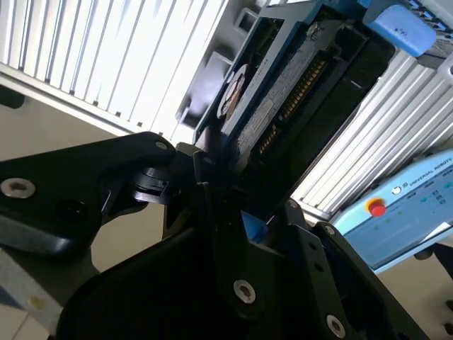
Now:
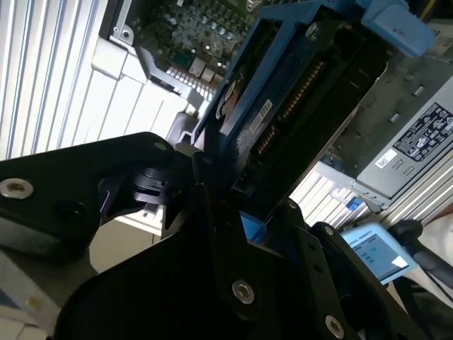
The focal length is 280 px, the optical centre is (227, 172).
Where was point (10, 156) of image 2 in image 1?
[24, 60]
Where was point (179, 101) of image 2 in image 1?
out of view
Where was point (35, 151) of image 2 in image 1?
[55, 51]
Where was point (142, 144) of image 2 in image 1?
on the gripper
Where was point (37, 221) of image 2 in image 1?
on the gripper
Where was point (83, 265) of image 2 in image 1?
on the gripper
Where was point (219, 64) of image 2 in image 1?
out of view
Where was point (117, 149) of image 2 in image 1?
on the gripper
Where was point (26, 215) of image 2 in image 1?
on the gripper
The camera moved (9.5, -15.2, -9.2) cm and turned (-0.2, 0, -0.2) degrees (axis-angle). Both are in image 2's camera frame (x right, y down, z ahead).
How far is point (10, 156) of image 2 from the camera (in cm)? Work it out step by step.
In image 1: (24, 60)
Lens distortion: small
With the camera's turn undone = (24, 60) rotated by (0.2, 0, 0.2) degrees = (24, 58)
Disparity in y = 58 − 156 = -98 px
Pixels from centre = 58 − 172 = -114 px
Depth = (focal length × move down − pixels from centre × move ahead) / disparity = (280 × (-15.2) − (-114) × (-9.2)) / (-98) = (-4256 − 1048.8) / (-98) = -5304.8 / (-98) = 54.1 cm
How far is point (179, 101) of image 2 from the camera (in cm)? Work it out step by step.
In image 1: out of view, so can't triangulate
Estimated depth ≈ 47.8 cm
